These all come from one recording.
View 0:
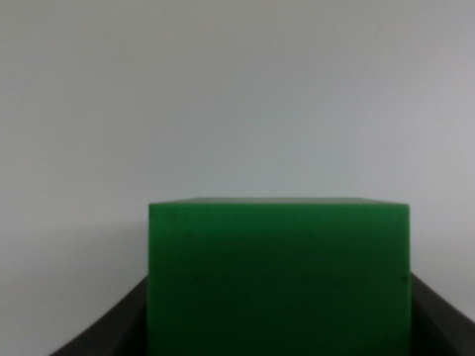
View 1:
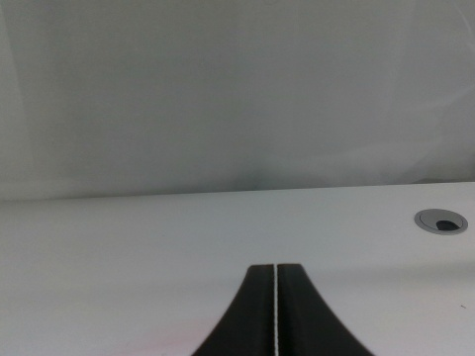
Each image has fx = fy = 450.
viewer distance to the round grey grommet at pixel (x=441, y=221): 19.8 inches.
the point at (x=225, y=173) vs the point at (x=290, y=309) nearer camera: The point at (x=290, y=309).
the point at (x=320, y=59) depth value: 21.7 inches.
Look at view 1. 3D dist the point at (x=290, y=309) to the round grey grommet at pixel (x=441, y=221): 18.4 inches.
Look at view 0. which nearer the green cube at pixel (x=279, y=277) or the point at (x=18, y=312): The green cube at pixel (x=279, y=277).
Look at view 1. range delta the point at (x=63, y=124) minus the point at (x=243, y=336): 19.1 inches.
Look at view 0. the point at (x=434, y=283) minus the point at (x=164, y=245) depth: 3.2 inches.
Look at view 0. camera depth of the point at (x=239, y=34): 6.8 inches.
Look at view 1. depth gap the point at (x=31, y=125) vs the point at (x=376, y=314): 7.6 inches.
